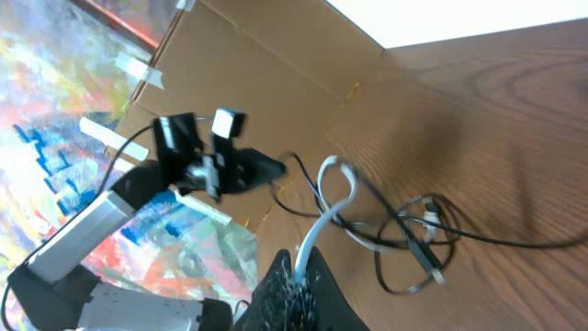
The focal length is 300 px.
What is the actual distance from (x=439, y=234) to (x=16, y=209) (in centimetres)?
135.1

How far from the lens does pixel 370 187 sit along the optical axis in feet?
1.87

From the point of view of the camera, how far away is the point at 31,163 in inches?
39.87

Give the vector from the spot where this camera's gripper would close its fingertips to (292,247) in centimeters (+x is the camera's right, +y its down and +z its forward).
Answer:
(0.3, 18.6, 69.2)

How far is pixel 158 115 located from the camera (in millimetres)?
991

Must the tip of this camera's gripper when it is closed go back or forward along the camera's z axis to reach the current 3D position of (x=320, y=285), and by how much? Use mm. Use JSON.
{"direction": "back", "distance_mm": 26}

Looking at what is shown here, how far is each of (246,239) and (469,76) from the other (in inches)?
36.68

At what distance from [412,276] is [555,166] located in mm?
212

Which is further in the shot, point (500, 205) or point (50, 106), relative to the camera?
point (50, 106)

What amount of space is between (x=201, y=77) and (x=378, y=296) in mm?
828

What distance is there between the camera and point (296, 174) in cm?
109.2

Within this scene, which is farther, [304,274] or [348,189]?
[348,189]

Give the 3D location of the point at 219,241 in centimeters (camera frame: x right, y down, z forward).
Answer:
(-28.3, 30.3, 116.9)

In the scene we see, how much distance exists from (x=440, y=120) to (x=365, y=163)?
0.652ft

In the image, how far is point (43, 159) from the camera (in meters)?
1.01

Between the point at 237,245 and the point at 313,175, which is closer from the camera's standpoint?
the point at 313,175

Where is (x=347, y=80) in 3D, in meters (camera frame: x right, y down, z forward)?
(0.193, -0.285, 1.020)

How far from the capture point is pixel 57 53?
3.057ft

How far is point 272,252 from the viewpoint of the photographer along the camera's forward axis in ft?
2.92

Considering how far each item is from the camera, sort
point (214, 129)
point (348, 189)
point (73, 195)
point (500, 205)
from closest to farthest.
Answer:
1. point (500, 205)
2. point (214, 129)
3. point (348, 189)
4. point (73, 195)

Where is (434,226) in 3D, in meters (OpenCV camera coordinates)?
(0.200, 0.088, 0.416)

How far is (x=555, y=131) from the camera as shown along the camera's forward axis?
1.127ft

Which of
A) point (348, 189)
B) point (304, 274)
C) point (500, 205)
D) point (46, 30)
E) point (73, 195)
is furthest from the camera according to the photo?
point (73, 195)

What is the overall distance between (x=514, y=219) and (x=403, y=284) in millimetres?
165

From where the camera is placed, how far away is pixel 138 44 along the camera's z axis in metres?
0.95

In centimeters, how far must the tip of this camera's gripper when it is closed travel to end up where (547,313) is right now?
29.9

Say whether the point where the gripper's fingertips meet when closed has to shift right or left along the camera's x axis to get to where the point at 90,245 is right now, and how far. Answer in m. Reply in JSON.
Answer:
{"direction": "left", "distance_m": 0.312}
